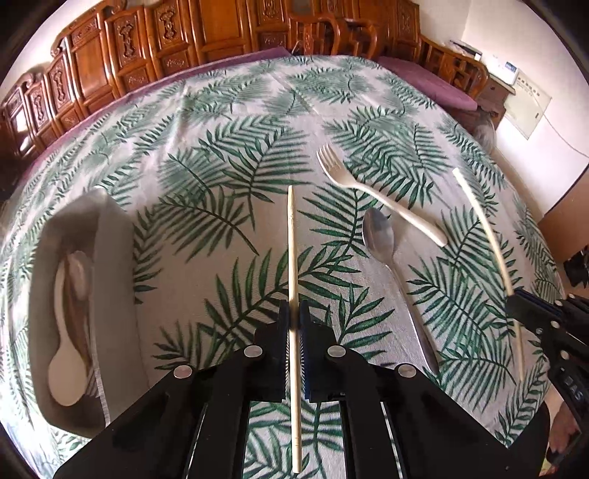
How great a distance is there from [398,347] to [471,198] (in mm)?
209

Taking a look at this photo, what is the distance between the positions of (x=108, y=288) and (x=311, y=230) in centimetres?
16.9

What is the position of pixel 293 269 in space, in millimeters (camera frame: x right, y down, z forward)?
(-1, 12, 141)

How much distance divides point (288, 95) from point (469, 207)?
0.308 meters

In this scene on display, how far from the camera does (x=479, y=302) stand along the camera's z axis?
156mm

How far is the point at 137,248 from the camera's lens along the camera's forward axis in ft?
0.587

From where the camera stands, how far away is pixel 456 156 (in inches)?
9.89

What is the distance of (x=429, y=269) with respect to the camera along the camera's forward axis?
0.563 feet

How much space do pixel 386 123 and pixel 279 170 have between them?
0.188m

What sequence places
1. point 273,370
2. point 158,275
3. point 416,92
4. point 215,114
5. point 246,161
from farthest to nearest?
point 416,92, point 215,114, point 246,161, point 158,275, point 273,370

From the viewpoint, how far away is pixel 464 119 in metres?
0.705

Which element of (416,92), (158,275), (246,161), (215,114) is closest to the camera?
(158,275)

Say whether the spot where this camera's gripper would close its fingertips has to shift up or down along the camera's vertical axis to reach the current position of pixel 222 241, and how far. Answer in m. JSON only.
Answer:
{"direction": "up", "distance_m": 0.043}

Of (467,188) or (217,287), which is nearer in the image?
(217,287)

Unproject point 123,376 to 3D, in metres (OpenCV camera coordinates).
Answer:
(-0.114, 0.083, 0.100)

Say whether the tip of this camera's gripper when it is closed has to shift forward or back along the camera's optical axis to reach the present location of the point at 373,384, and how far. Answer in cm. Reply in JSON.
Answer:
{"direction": "back", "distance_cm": 6.8}

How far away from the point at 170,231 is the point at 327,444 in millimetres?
217

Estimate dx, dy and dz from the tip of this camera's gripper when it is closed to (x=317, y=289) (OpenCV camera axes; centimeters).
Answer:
(1.7, -0.6, 3.4)

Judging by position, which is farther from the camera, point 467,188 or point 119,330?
point 467,188

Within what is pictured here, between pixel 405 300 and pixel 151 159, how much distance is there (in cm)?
32.7

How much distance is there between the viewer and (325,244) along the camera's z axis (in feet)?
0.597

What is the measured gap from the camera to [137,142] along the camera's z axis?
0.262 meters

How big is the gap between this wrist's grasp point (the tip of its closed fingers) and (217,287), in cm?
6.7

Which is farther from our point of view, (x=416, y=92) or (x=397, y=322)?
(x=416, y=92)

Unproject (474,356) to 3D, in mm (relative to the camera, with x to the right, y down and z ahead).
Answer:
(157, 92, 134)

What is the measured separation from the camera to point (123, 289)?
14.3cm

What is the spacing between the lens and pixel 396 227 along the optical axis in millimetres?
190
